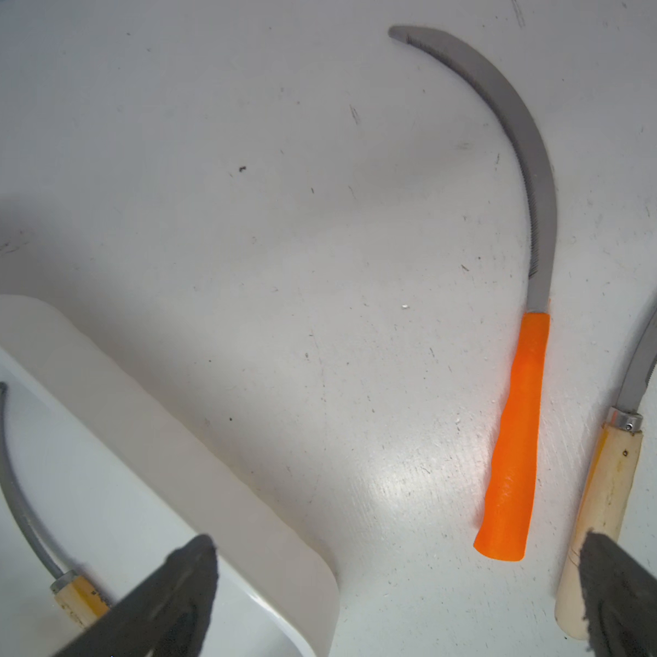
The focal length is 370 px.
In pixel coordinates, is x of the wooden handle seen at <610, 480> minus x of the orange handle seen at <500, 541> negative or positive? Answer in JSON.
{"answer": "positive"}
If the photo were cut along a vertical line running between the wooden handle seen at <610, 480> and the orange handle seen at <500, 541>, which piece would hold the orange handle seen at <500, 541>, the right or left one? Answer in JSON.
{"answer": "left"}
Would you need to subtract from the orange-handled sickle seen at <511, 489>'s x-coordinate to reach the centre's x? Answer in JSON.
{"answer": "yes"}
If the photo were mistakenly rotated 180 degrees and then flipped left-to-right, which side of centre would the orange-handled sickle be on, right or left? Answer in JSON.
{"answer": "right"}
